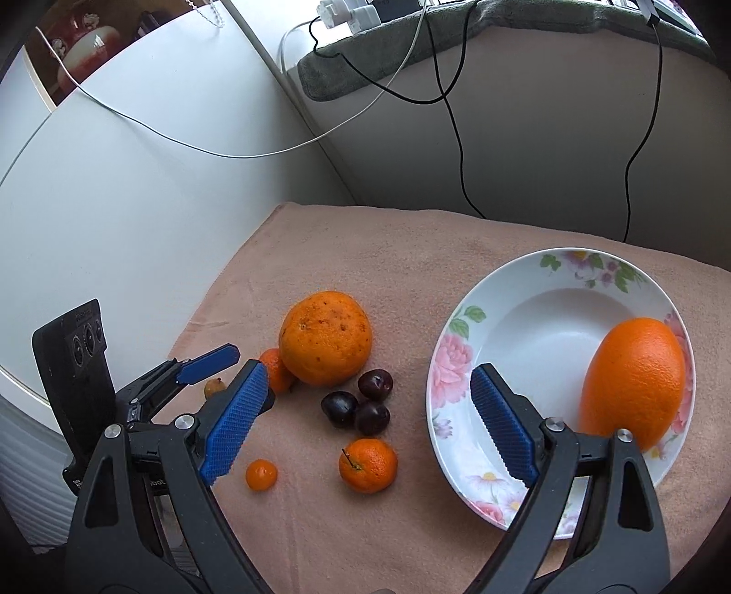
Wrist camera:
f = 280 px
Question: Between the smooth orange at [369, 463] and the orange fruit at [325, 335], which is nearer the lens?
Answer: The smooth orange

Question: Looking at the picture, what's the actual width of the orange fruit at [325, 335]?
Answer: 7.2cm

Question: What depth does the camera see the flowered white plate at [537, 318] at?
Answer: 16.5cm

Question: What is the true 3D distance from the orange fruit at [325, 335] to the flowered white plate at [537, 318]?
Answer: 14.5cm

